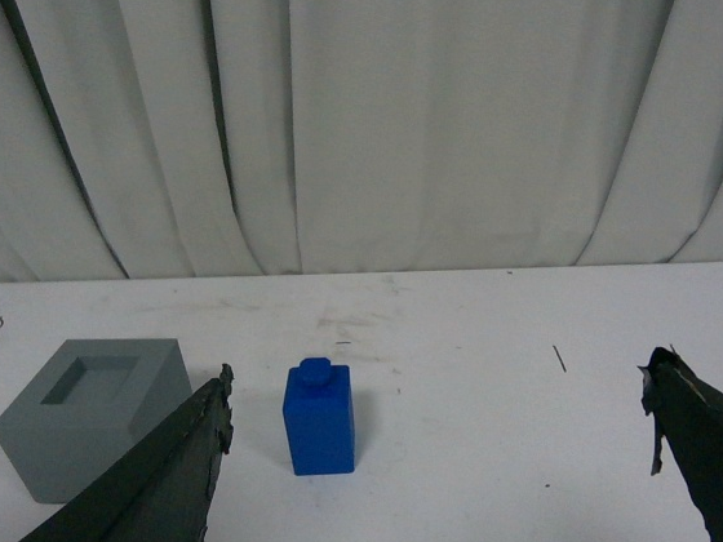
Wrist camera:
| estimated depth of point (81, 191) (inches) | 22 |
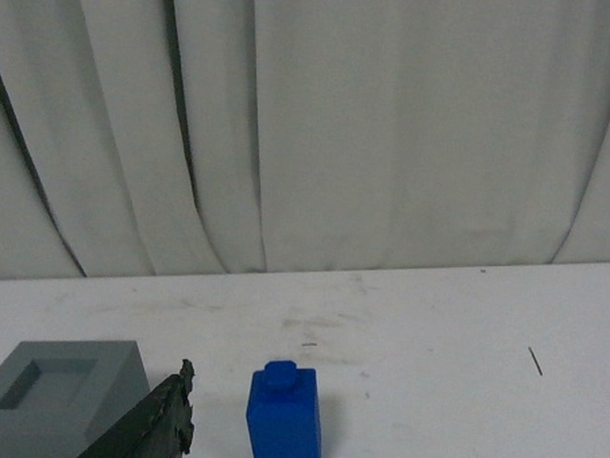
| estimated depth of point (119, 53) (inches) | 19 |
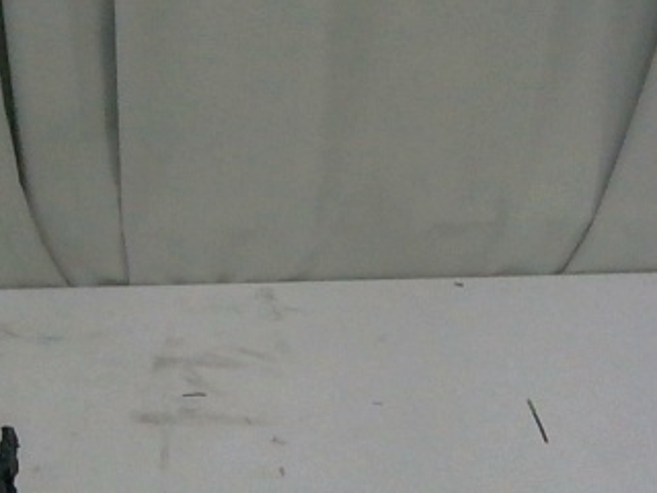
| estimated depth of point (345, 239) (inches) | 24 |
